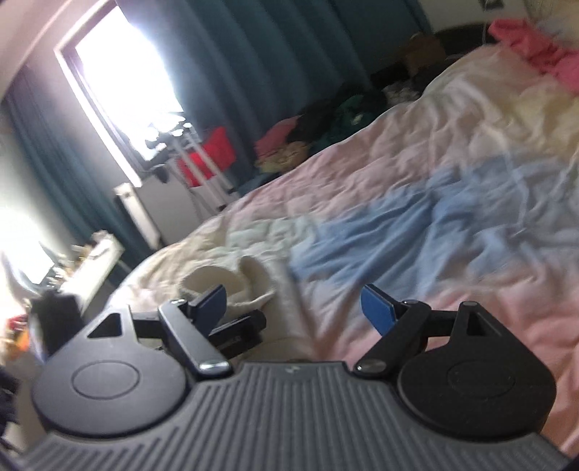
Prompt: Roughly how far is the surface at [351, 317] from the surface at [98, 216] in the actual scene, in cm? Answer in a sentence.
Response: From the surface at [351, 317] to the surface at [98, 216] it is 219.5 cm.

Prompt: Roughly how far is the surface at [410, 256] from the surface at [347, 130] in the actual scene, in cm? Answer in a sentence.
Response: From the surface at [410, 256] to the surface at [347, 130] it is 95.9 cm.

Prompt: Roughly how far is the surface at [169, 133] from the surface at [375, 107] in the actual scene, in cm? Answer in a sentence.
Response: From the surface at [169, 133] to the surface at [375, 107] it is 94.1 cm.

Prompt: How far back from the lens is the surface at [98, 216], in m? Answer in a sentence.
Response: Seen from the camera, the surface at [98, 216] lies at a depth of 1.730 m.

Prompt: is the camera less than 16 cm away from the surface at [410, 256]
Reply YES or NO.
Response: NO

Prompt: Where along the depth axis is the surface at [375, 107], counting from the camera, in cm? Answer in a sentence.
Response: The depth of the surface at [375, 107] is 108.8 cm.

